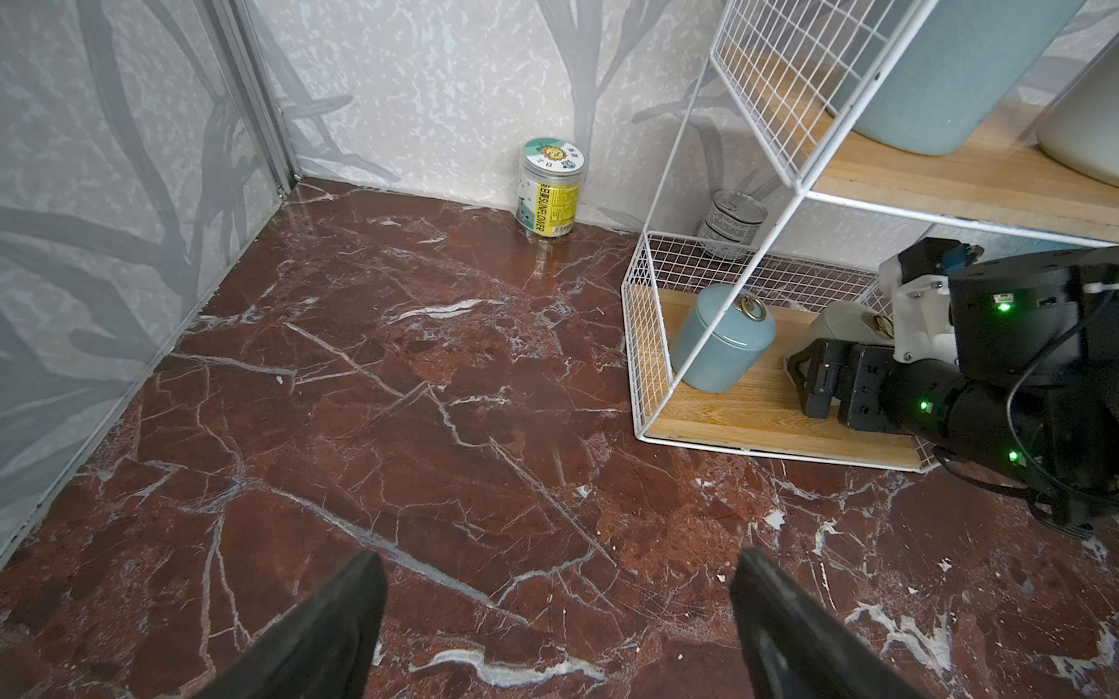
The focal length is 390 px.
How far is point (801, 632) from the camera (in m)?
0.07
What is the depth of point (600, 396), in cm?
39.2
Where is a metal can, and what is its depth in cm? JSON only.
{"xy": [553, 163], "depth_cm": 46.8}
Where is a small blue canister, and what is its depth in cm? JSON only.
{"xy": [743, 333], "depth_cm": 34.0}
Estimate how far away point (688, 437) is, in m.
0.37
